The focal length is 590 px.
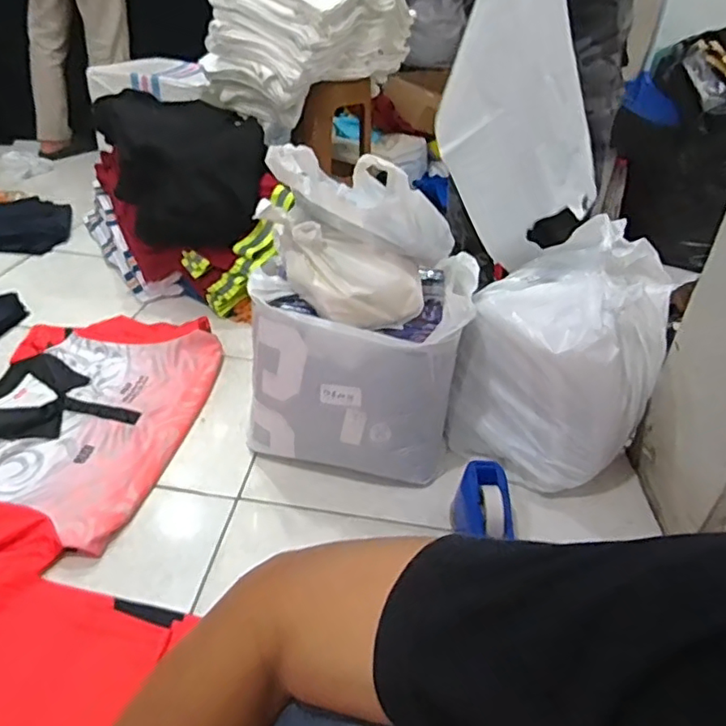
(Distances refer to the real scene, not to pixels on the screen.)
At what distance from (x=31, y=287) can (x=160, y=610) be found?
3.174ft

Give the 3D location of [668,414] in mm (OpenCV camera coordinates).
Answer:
(503, 85, 967)

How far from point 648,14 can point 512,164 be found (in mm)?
983

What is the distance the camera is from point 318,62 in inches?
59.43

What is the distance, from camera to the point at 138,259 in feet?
4.575

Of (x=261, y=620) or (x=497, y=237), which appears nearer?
(x=261, y=620)

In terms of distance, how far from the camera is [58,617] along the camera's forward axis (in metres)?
0.723

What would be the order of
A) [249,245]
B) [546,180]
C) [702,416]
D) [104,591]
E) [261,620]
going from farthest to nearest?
[249,245], [546,180], [702,416], [104,591], [261,620]

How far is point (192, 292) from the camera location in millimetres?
1378

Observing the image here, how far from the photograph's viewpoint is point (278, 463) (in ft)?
3.278

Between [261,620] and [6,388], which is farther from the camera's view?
[6,388]

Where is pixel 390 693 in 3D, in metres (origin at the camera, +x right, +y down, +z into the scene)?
(0.012, 0.137, 0.243)

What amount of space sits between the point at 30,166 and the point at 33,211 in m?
0.513

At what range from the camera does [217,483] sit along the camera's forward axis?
0.952 metres

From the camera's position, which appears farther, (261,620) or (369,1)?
(369,1)

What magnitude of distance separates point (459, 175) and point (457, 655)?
1.069 metres

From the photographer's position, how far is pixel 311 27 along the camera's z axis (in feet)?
4.720

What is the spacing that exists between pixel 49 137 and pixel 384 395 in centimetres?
199.9

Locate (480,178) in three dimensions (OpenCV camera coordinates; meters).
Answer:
(0.232, -0.363, 1.158)

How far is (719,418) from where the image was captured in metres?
0.824

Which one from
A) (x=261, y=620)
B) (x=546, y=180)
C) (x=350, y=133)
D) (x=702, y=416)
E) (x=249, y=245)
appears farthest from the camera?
(x=350, y=133)

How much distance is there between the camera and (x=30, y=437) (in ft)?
3.159

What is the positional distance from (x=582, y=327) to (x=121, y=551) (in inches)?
29.33
